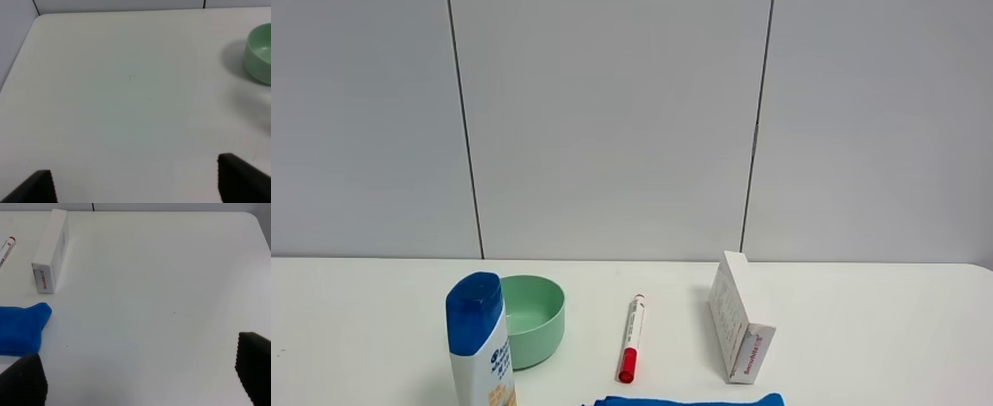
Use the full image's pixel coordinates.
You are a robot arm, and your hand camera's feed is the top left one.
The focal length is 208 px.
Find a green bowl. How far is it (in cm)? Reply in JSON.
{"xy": [259, 59], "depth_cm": 35.5}
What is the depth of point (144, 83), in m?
0.415
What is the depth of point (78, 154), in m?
0.331
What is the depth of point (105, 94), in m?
0.404
